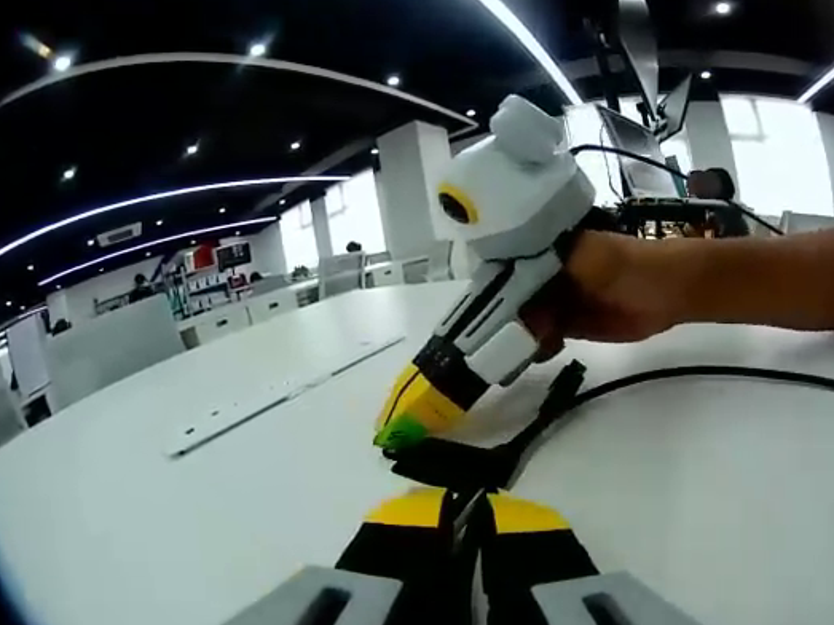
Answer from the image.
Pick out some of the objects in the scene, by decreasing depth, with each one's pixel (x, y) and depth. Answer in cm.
1. computer monitor: [236, 254]; 419.9 cm
2. gray office chair: [439, 262]; 365.6 cm
3. gray office chair: [267, 284]; 357.3 cm
4. white cabinet: [391, 273]; 309.0 cm
5. gray office chair: [338, 275]; 249.2 cm
6. white cabinet: [208, 327]; 170.5 cm
7. computer monitor: [675, 107]; 102.5 cm
8. computer monitor: [641, 179]; 62.6 cm

